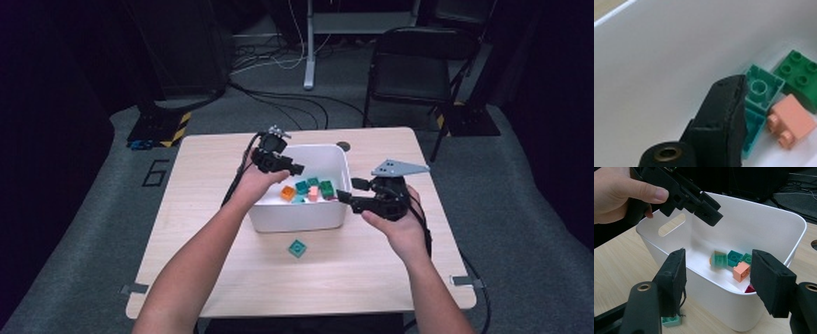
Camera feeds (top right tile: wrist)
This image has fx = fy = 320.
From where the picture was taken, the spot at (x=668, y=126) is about 9.6 inches away.
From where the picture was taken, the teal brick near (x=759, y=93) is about 10.1 inches away.
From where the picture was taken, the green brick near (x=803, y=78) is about 9.9 inches away.
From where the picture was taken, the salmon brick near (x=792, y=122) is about 8.8 inches away.
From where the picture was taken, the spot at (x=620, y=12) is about 5.5 inches away.
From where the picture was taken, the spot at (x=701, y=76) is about 9.0 inches away.
